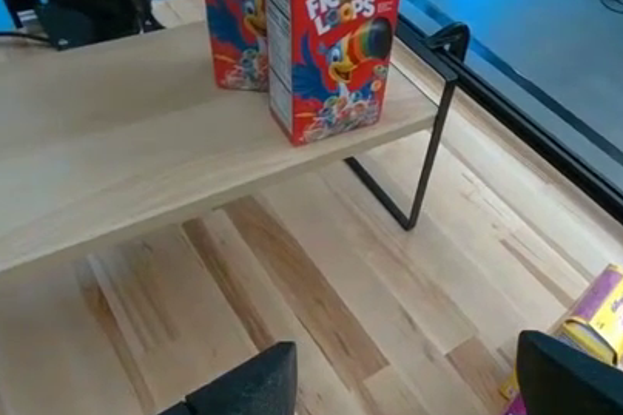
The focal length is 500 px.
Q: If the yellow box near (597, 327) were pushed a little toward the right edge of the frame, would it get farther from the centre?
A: Yes.
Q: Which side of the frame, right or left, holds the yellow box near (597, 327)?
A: Right.
